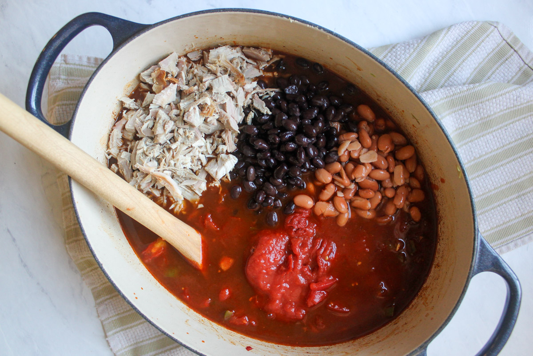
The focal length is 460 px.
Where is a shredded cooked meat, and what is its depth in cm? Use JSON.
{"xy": [188, 121], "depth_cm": 35.5}
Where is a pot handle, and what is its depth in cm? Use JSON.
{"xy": [58, 45], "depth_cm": 32.9}
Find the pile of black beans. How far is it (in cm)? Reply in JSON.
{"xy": [288, 139], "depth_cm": 36.2}
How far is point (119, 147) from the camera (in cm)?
38.0
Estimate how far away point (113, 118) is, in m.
0.383
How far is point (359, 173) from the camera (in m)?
0.369
